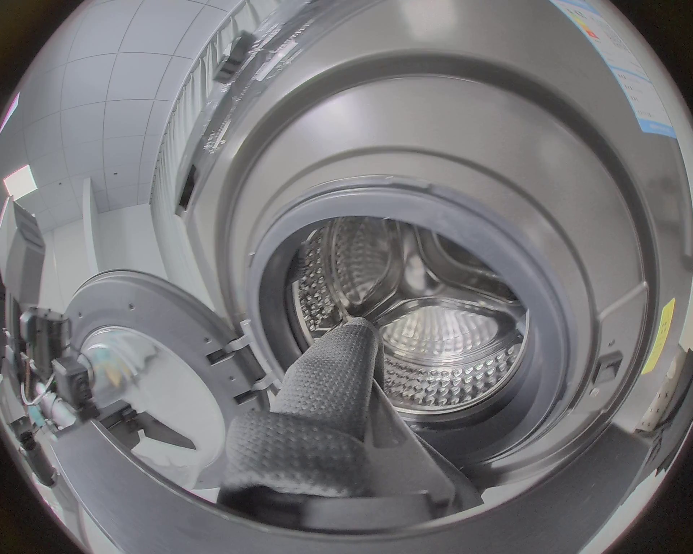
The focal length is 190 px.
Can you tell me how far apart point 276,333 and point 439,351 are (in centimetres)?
38.0

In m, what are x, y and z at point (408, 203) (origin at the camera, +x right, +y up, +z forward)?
(0.032, 0.039, 0.092)

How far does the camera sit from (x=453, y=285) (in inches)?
14.67

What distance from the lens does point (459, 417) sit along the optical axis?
0.620 ft

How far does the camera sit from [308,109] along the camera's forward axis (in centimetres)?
9.9

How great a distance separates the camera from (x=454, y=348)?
0.401m

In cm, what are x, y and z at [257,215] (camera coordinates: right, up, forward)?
(-8.8, 5.9, 16.8)

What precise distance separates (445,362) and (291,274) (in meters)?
0.400

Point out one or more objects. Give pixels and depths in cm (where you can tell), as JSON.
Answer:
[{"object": "drum", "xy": [434, 339], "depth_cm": 43.1}, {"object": "fabric", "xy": [324, 405]}]

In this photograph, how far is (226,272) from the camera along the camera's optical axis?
0.784 ft

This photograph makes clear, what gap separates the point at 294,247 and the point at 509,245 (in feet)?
0.577

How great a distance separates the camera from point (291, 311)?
0.935 feet

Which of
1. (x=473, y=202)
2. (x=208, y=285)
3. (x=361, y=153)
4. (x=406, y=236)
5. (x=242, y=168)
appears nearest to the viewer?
(x=473, y=202)

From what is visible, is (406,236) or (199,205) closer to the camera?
(199,205)

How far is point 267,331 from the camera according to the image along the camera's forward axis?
0.793ft

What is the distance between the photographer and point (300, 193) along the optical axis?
0.131m

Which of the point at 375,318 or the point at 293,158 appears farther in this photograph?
the point at 375,318

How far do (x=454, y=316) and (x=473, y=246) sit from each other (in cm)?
38.9
